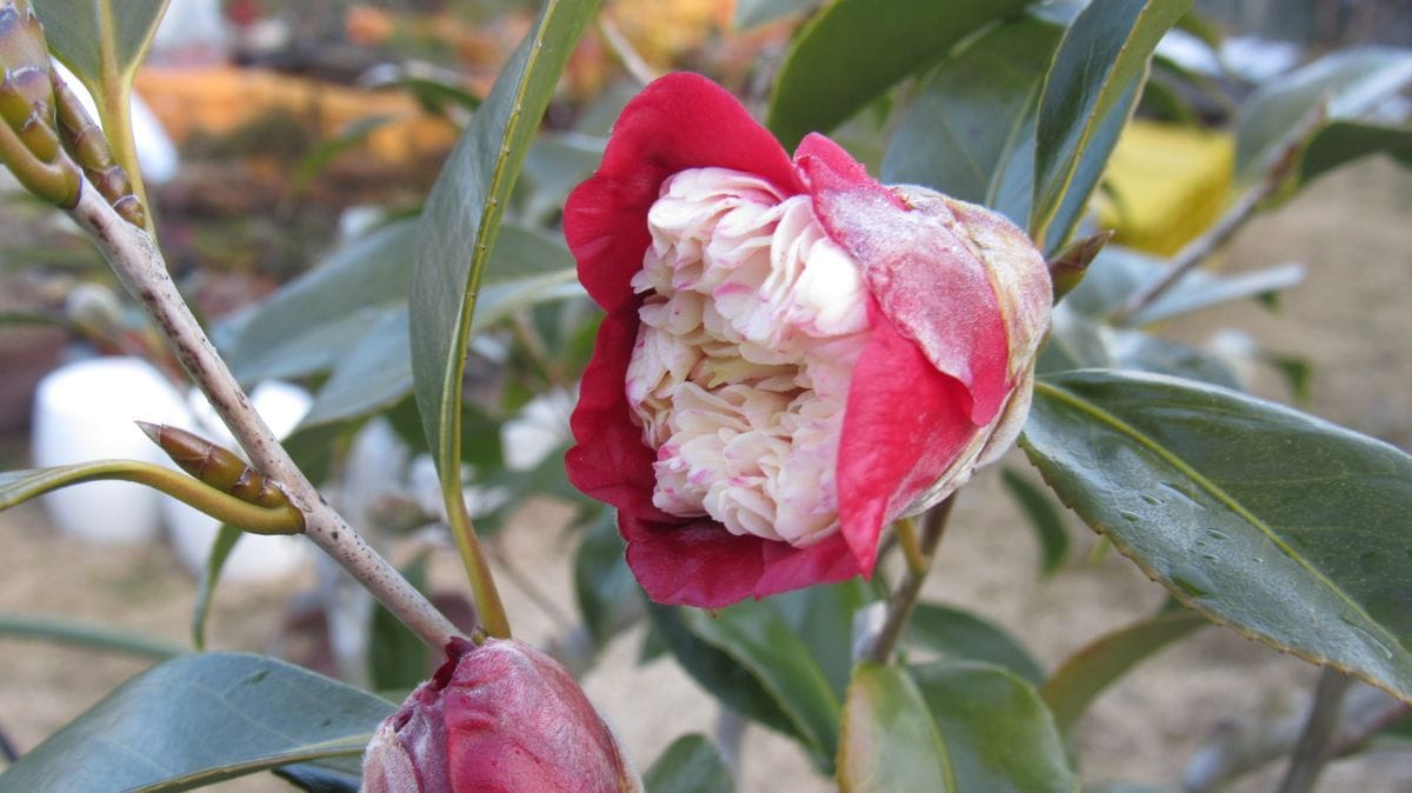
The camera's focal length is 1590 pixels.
distance from camera to the camellia flower at <784, 348>?
17.5 cm
distance from camera to the twig at <242, 418>?
18.5 cm
open gripper how much for the camellia flower at <784, 348>?
5.9 cm
